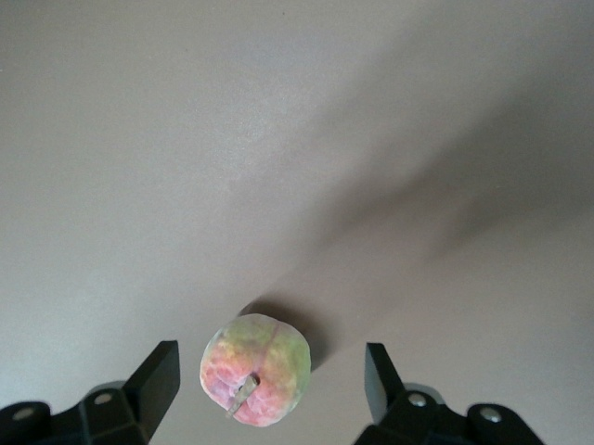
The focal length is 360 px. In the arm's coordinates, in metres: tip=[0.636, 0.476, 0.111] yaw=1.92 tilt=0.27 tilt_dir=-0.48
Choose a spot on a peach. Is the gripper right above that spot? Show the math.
Peach: pixel (255, 370)
Spot straight below the gripper: (312, 261)
Offset right in the image ≈ -0.025 m
Offset up in the image ≈ -0.045 m
Image right, in the arm's axes = (cos(yaw), sin(yaw)) = (cos(1.92), sin(1.92)) = (-0.342, 0.940)
Image up, in the arm's axes = (-sin(yaw), cos(yaw)) = (-0.940, -0.342)
Move = offset right × image right + offset up × image up = -0.025 × (-0.342, 0.940) + (-0.045) × (-0.940, -0.342) = (0.051, -0.008) m
Goal = tip + move = (0.636, 0.476) + (0.051, -0.008) = (0.687, 0.468) m
Length of the move = √(0.051² + (-0.008)²) = 0.052 m
Lined up (within 0.02 m)? 0.052 ≥ 0.02, so no
